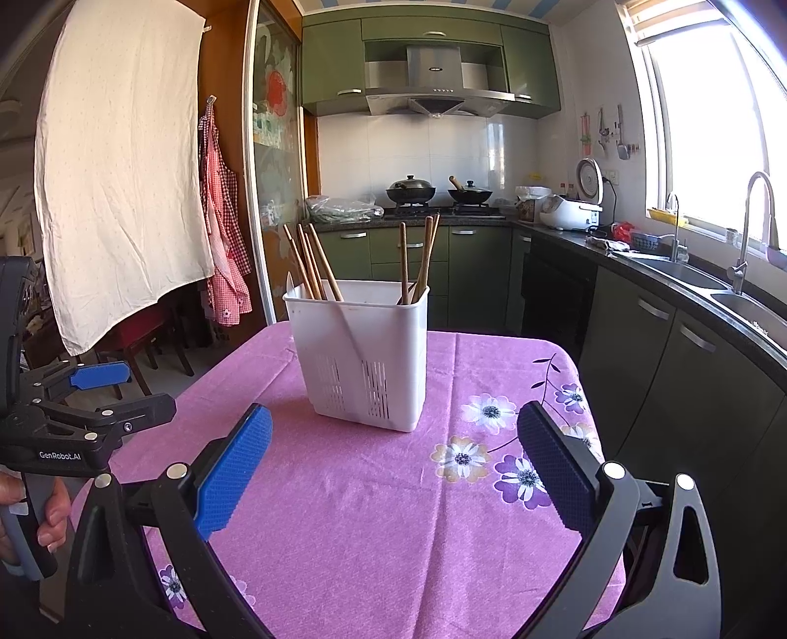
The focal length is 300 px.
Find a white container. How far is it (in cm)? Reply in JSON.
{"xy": [362, 347], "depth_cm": 28.9}
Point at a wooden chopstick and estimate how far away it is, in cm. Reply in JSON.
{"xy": [301, 269], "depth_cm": 32.6}
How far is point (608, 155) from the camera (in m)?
1.219
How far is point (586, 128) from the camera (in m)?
1.333
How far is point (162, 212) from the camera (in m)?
0.914
